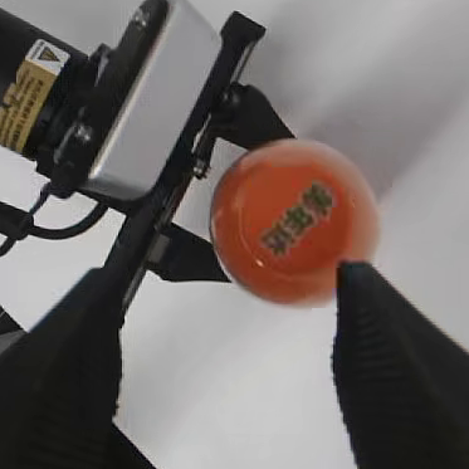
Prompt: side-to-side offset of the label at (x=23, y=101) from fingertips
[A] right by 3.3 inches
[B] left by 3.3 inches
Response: B

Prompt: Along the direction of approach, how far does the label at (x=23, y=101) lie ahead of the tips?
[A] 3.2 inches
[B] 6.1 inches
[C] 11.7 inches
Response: B

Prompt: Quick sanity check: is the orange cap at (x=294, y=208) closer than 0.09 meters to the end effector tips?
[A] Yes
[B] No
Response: A

